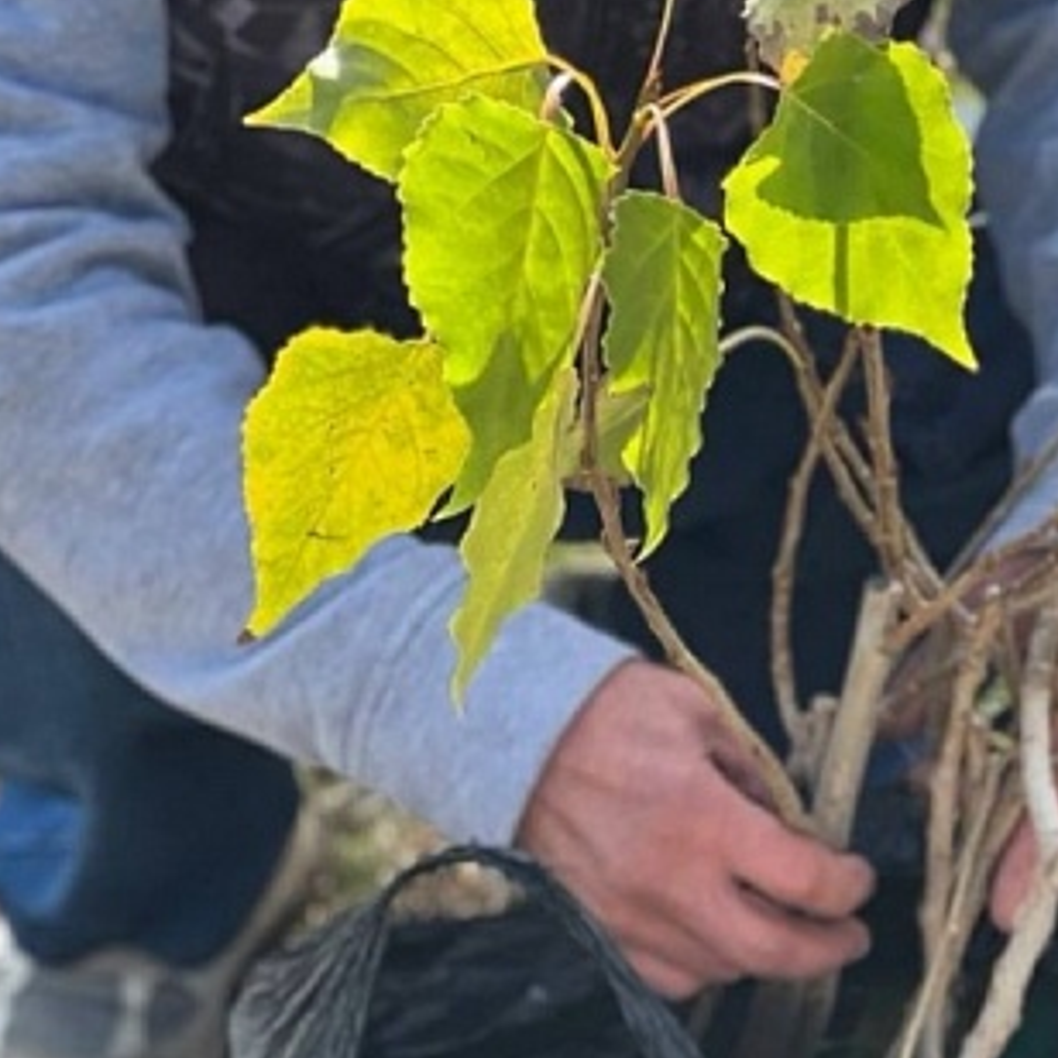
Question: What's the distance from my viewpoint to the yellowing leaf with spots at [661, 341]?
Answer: 5.6 feet

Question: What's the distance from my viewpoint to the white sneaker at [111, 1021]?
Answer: 8.7 feet

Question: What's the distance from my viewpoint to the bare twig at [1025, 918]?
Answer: 6.8 feet

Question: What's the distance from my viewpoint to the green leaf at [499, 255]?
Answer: 5.4 feet

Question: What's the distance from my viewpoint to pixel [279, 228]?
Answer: 7.8 feet

